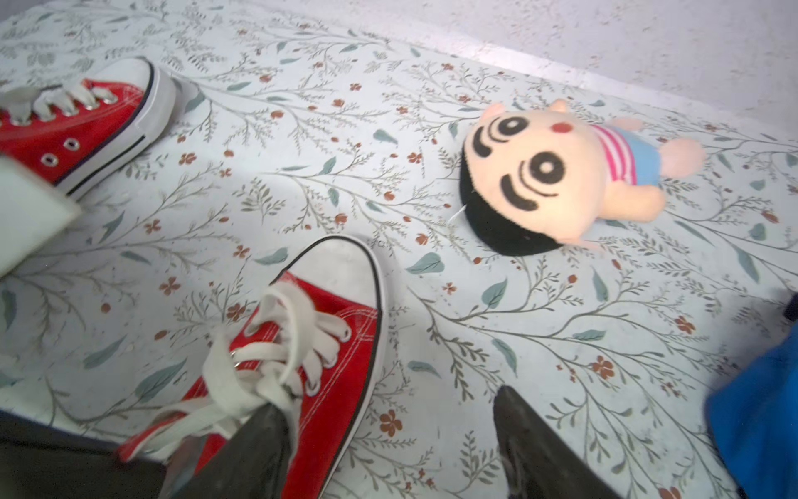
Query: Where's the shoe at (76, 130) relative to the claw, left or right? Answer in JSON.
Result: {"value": "left"}
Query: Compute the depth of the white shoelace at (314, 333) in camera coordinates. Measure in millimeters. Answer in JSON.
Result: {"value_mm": 153}
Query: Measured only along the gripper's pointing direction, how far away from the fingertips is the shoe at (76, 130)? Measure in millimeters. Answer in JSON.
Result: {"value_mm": 184}
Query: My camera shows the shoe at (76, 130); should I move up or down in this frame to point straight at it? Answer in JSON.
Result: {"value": "up"}
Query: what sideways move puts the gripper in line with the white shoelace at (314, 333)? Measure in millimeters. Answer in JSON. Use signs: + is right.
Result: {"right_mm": -45}
